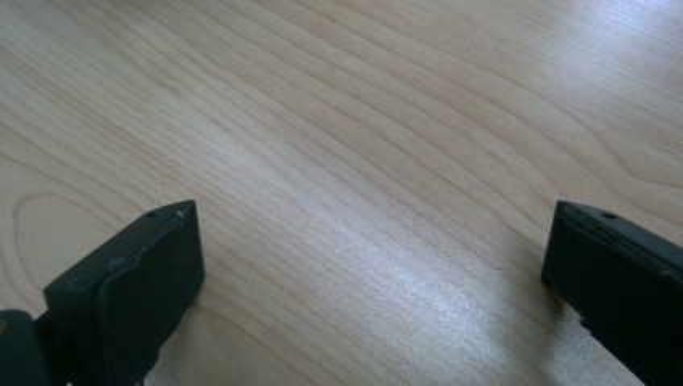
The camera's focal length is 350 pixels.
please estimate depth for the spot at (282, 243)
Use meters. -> Around 0.101 m.
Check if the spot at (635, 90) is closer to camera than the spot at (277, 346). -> no
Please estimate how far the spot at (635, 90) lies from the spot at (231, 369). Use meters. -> The distance is about 0.162 m.
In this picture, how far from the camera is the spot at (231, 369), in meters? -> Around 0.087 m.
